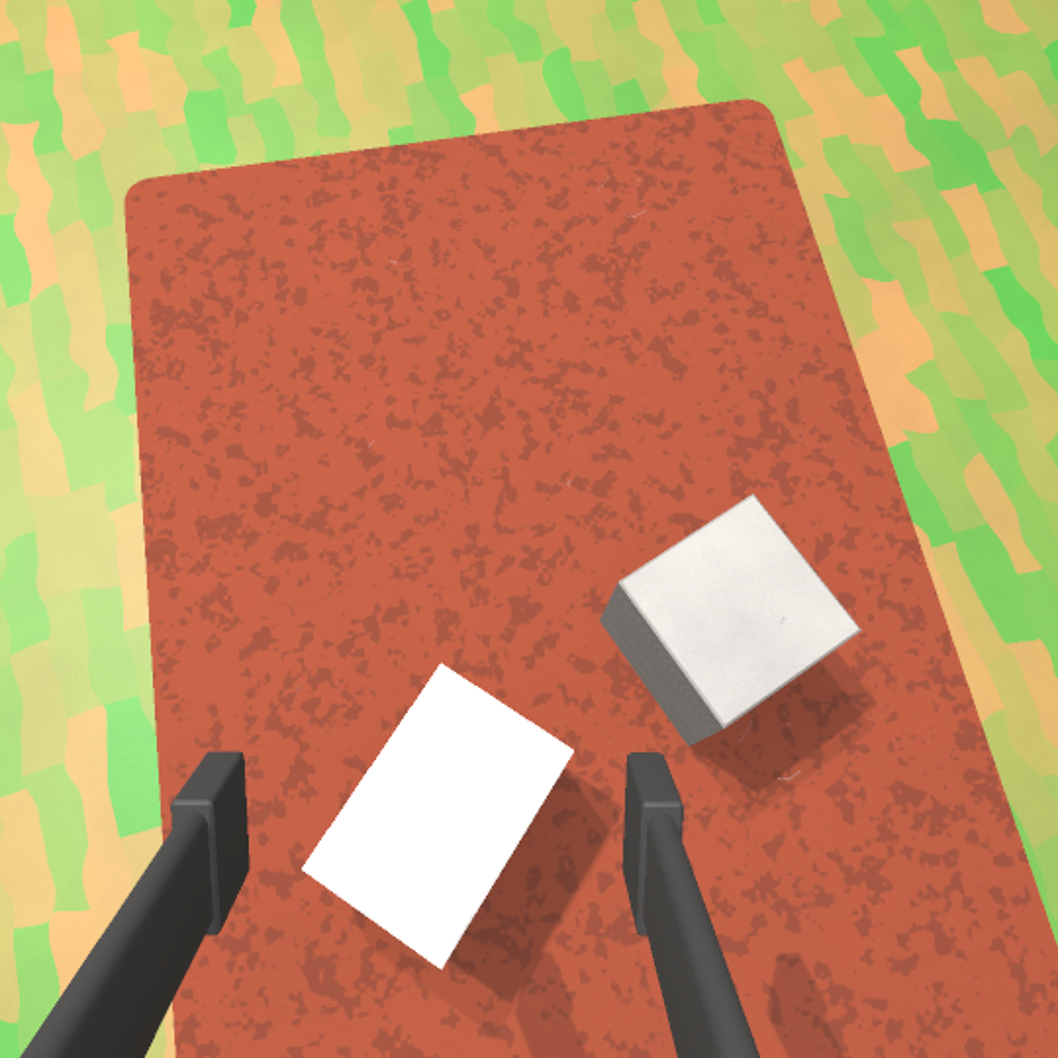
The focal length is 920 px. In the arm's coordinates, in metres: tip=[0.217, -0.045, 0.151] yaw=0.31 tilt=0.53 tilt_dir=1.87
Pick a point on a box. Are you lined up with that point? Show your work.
Box: pixel (439, 814)
Going straight down, the gripper lands at: (456, 823)
Offset right in the picture ≈ -0.004 m
Offset up in the picture ≈ 0.002 m
Picture right, in the arm's axes = (cos(yaw), sin(yaw)) = (cos(0.31), sin(0.31)) = (0.952, 0.305)
Picture up, in the arm's axes = (-sin(yaw), cos(yaw)) = (-0.305, 0.952)
Move = offset right * picture right + offset up * picture up = -0.004 * (0.952, 0.305) + 0.002 * (-0.305, 0.952) = (-0.004, 0.001) m
New position = tip + move = (0.217, -0.045) + (-0.004, 0.001) = (0.213, -0.044) m
Distance to move = sqrt((-0.004)^2 + 0.001^2) = 0.004 m
Lined up (within 0.02 m)? 0.004 < 0.02, so yes
